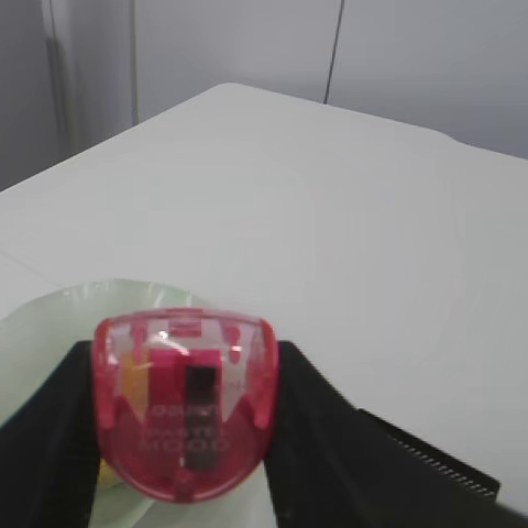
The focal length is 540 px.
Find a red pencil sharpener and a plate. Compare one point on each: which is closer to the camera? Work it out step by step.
Red pencil sharpener: at (187, 417), depth ≈ 10.0 cm
Plate: at (31, 364), depth ≈ 44.0 cm
Comparison: 10.0 < 44.0
Closer: red pencil sharpener
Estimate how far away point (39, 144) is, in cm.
145.3
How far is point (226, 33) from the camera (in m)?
1.07
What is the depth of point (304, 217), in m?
0.67
